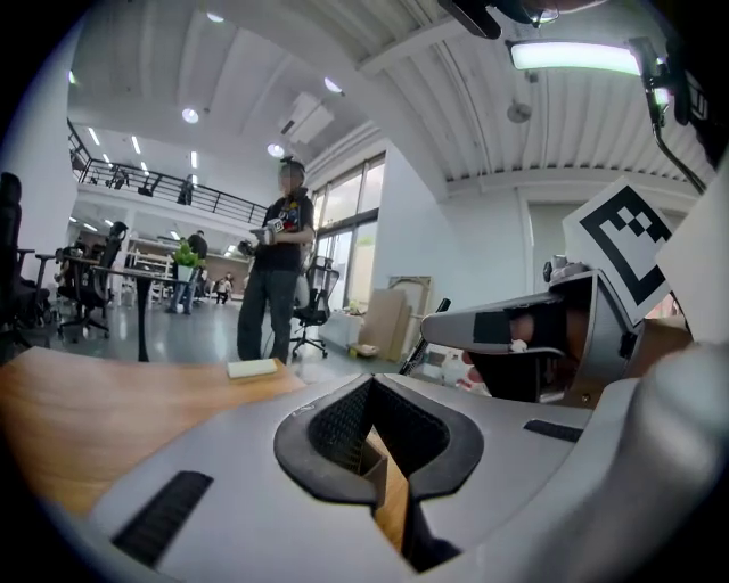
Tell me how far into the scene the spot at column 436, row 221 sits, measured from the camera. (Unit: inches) Its depth is about 93.7 inches.
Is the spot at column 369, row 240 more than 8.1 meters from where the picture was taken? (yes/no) no
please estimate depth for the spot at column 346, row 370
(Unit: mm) It's about 1730 millimeters away.
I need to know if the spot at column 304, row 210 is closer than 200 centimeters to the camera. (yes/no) yes
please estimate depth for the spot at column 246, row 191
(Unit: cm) 457.9 centimeters, roughly.
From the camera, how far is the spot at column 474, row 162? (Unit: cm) Close to 168.3 centimeters.
